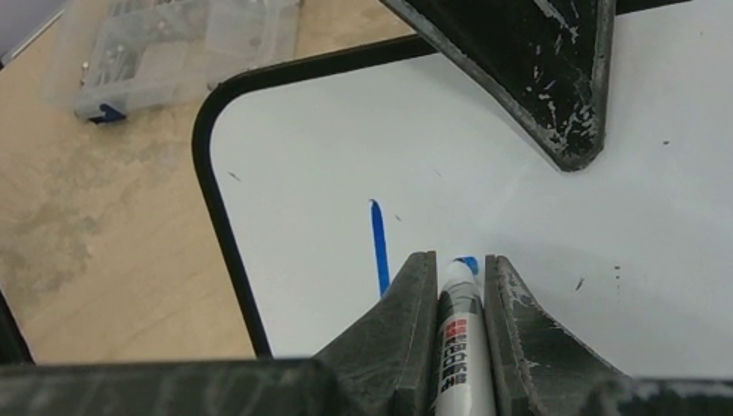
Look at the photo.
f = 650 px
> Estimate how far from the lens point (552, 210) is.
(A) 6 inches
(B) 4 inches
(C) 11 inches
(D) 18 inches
A
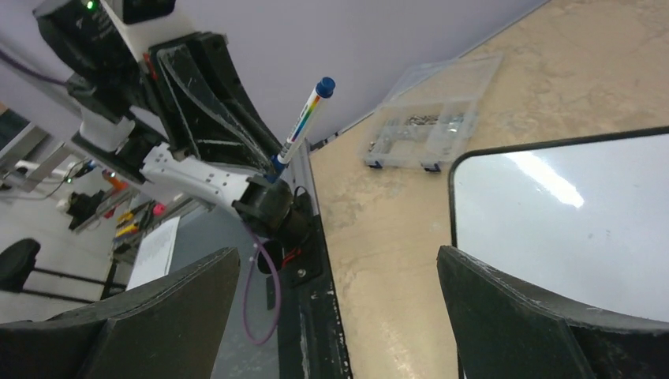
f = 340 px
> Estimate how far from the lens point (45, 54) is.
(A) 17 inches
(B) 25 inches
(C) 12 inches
B
